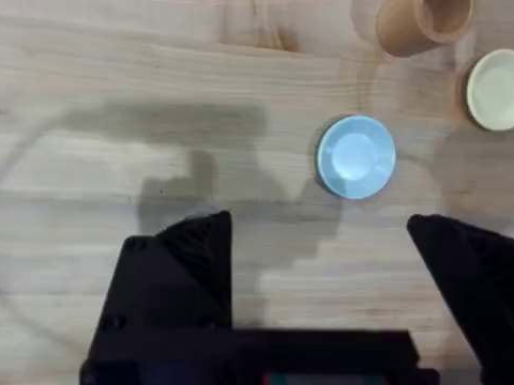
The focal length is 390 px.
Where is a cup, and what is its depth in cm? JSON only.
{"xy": [421, 21], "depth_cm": 31.4}
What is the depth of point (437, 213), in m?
0.404
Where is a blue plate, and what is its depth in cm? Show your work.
Pixel: (356, 157)
Edge pixels: (354, 116), (354, 199)
Apparent size = 199 − 116 = 83 px
Actual size ≈ 7.9 cm
Depth = focal length × actual size / apparent size = 390 × 7.9 / 83 = 37.1 cm
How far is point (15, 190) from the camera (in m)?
0.327
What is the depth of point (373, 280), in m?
0.403
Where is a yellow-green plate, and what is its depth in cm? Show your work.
Pixel: (500, 90)
Edge pixels: (499, 49), (499, 131)
Apparent size = 131 − 49 = 82 px
Actual size ≈ 7.9 cm
Depth = focal length × actual size / apparent size = 390 × 7.9 / 82 = 37.6 cm
